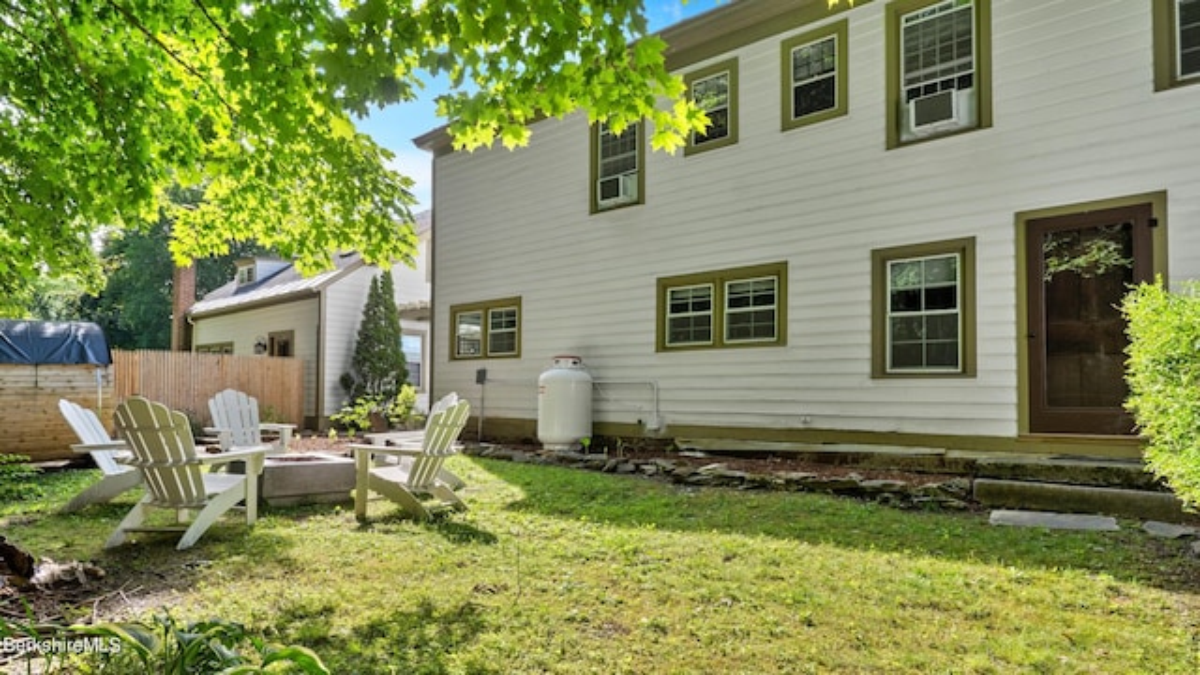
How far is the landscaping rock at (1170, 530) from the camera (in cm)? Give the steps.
Edge pixels: (1141, 527), (1199, 535)
Physical size ≈ 42.5 cm
Apparent size = √((1199 - 1141)² + (535 - 527)²) = 59 px
Focal length ≈ 660 px
Distance = focal length · physical size / apparent size = 660 · 42.5 / 59 = 475.4 cm
